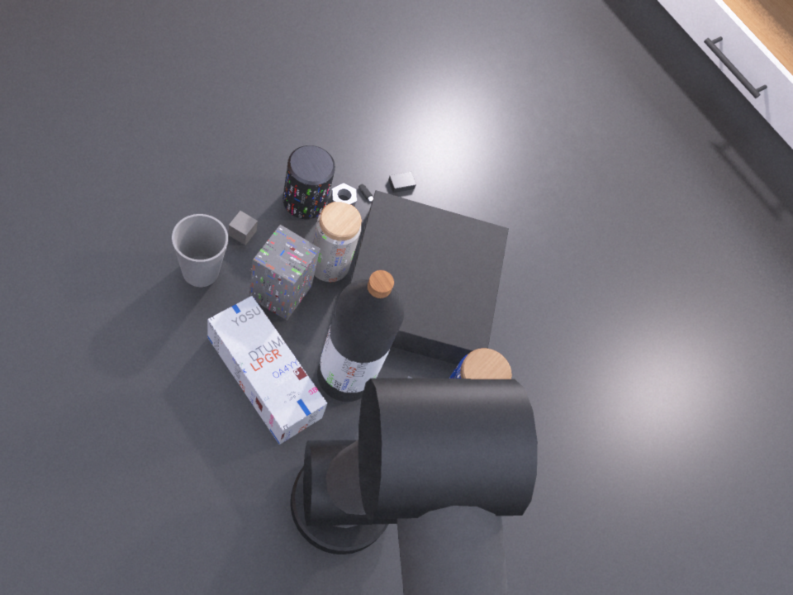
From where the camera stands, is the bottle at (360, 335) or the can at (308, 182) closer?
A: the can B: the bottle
B
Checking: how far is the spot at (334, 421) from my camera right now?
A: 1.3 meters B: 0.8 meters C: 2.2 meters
A
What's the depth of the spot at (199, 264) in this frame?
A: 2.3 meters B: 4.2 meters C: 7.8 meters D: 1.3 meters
D
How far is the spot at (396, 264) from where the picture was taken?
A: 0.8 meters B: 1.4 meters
B
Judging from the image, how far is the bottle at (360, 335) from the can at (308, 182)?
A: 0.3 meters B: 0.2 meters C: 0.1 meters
A
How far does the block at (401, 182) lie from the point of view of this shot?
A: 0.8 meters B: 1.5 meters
B
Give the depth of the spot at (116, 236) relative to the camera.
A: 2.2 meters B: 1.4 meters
B
